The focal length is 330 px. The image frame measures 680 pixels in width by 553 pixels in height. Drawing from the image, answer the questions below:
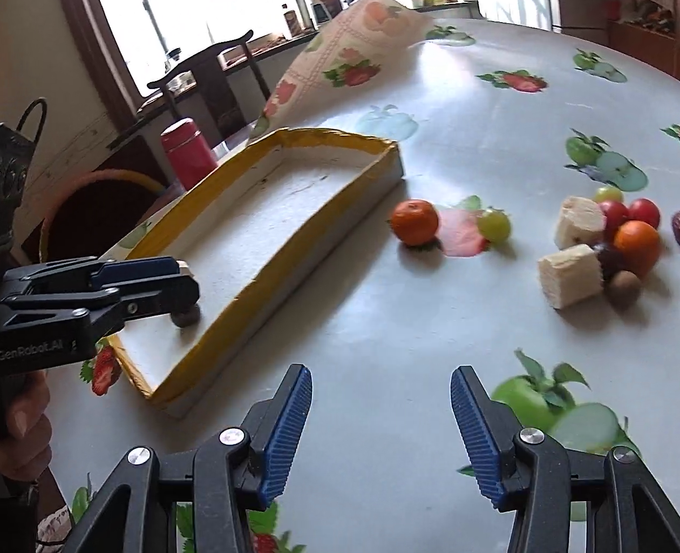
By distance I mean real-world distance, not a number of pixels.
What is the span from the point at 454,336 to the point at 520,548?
148mm

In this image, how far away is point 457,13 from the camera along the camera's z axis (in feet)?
4.191

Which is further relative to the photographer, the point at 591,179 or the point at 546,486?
the point at 591,179

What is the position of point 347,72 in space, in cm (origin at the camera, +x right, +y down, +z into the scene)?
(0.4, -33.7, 47.2)

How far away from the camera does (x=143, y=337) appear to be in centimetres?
27.1

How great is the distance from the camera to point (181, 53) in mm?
1041

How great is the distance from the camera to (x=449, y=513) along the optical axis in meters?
0.112

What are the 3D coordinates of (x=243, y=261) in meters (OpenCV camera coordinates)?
(-0.089, -0.014, 0.296)

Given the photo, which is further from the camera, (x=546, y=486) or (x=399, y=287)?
(x=399, y=287)

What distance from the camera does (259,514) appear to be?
0.448ft

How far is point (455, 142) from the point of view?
0.307 m

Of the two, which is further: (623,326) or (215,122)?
(215,122)

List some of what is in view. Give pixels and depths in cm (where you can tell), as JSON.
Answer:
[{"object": "shallow yellow-rimmed tray", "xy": [284, 250], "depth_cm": 22.6}, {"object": "green grape", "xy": [495, 224], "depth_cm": 21.2}, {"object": "red flask", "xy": [190, 153], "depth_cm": 46.3}, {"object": "orange fruit", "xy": [414, 222], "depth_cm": 22.7}, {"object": "dark chair", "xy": [214, 78], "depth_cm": 105.5}, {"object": "dark round fruit", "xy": [187, 316]}]

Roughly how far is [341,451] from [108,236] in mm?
1437

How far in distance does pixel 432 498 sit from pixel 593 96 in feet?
1.525

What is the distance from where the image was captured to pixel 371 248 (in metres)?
0.258

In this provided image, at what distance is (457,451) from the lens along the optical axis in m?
0.133

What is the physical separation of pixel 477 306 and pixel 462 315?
1.1 cm
